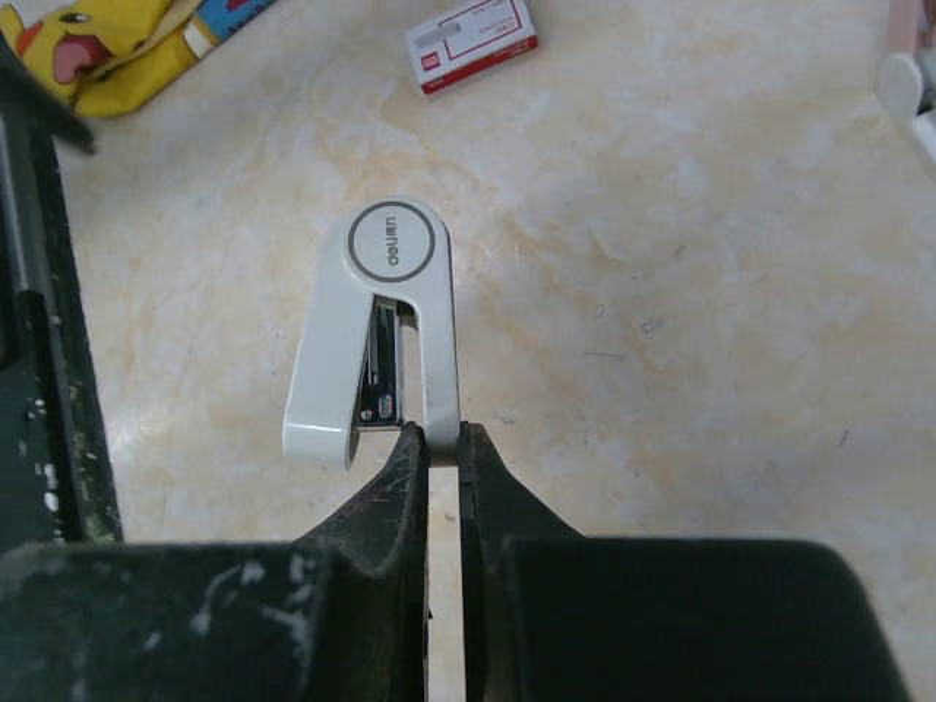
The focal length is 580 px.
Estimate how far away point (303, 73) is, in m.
0.36
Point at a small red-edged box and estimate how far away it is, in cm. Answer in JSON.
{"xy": [478, 35], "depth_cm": 31.0}
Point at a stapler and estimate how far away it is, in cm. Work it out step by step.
Pixel: (385, 263)
Endpoints: (368, 207), (371, 429)
Apparent span = √((371 - 368)² + (429 - 207)²) = 222 px
True span ≈ 5.4 cm
Distance from the camera = focal length × true span / apparent span = 580 × 5.4 / 222 = 14.1 cm
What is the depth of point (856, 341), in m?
0.24
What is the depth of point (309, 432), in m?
0.13
